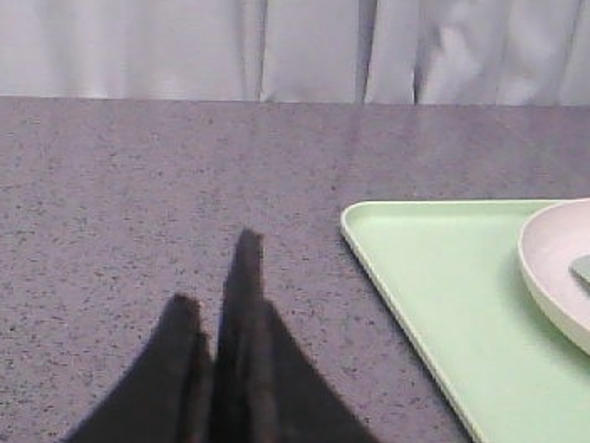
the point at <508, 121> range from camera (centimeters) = 82.4
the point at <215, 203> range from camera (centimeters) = 58.9
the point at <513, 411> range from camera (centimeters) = 42.5
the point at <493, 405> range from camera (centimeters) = 42.7
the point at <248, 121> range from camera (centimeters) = 74.1
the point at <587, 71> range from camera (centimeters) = 88.4
